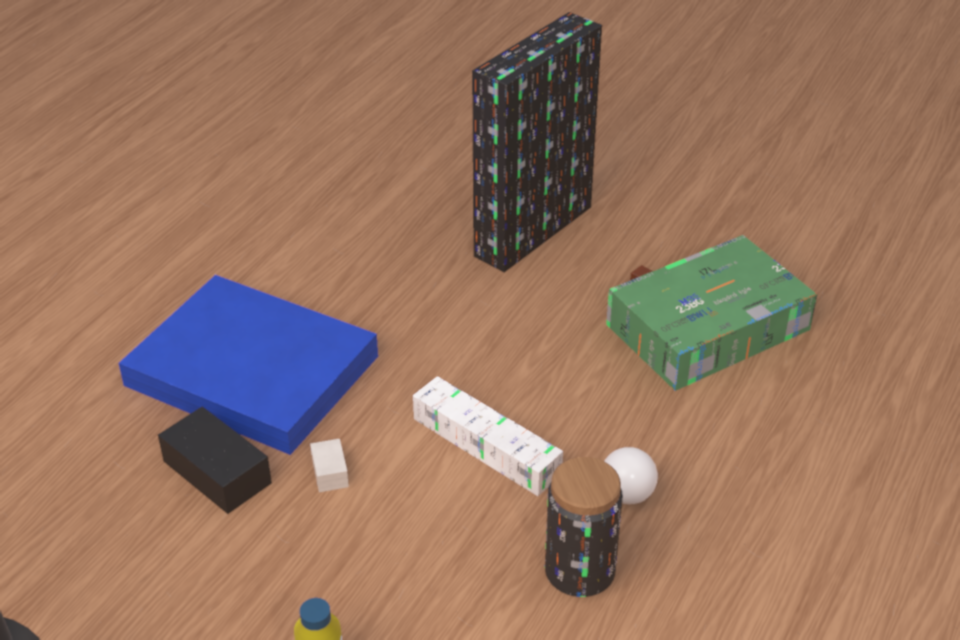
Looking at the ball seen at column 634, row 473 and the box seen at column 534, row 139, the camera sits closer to the ball.
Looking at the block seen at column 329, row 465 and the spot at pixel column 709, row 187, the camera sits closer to the block seen at column 329, row 465.
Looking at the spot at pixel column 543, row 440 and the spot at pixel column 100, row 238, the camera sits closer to the spot at pixel column 543, row 440.
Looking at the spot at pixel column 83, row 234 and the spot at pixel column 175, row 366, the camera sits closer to the spot at pixel column 175, row 366.
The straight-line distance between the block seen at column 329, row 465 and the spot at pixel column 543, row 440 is 0.25 m.
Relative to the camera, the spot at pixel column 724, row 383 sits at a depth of 1.74 m.
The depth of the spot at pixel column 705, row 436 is 1.67 m.
